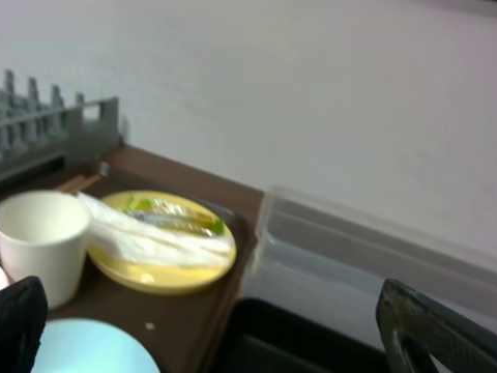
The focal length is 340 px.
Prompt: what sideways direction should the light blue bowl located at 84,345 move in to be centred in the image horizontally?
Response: right

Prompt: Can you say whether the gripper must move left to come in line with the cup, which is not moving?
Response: yes

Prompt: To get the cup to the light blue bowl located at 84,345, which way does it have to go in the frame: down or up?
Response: down

